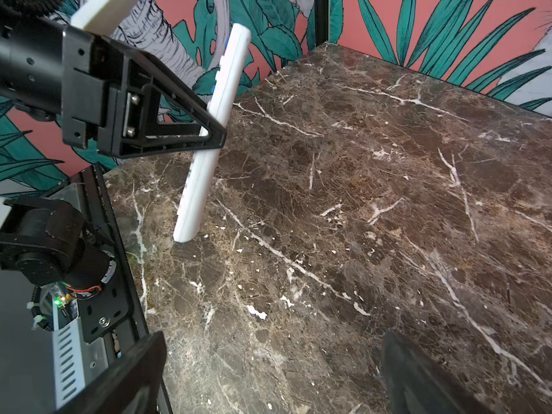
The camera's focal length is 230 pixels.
Prompt: Estimate, in the real 3D scene, the distance from the point at (x=90, y=179) to the point at (x=488, y=242).
a) 131 centimeters
b) 44 centimeters
c) 76 centimeters
d) 227 centimeters
Response: c

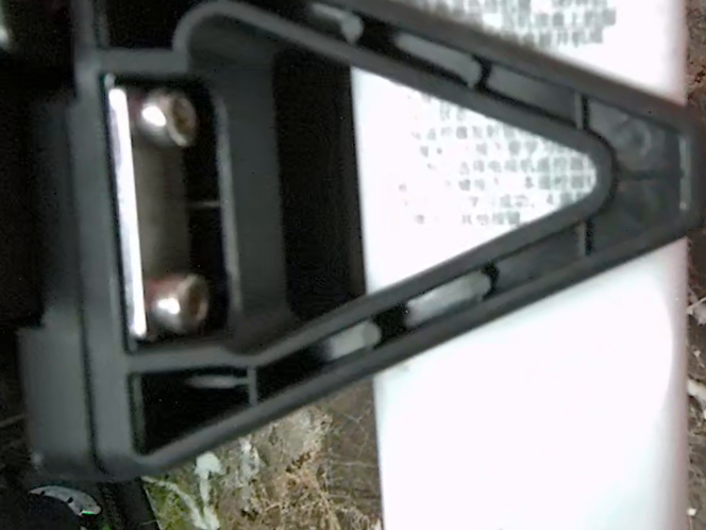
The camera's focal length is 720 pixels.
Prompt: Estimate, in the real 3D scene, the distance from the point at (x=296, y=64) to the point at (x=401, y=416).
a) 3 centimeters
b) 5 centimeters
c) 1 centimeter
d) 2 centimeters
Response: b

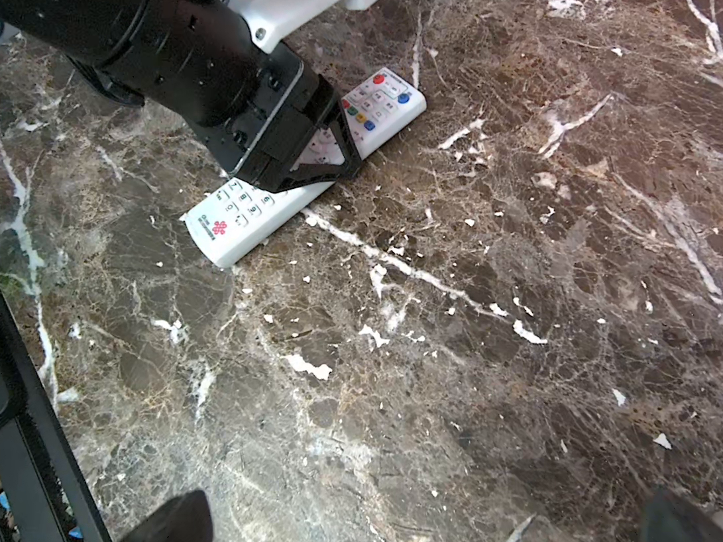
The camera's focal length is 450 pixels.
Prompt: Estimate, in the real 3D scene, the distance from the point at (x=351, y=355) to the point at (x=187, y=3).
a) 19 centimeters
b) 29 centimeters
c) 12 centimeters
d) 46 centimeters
Response: a

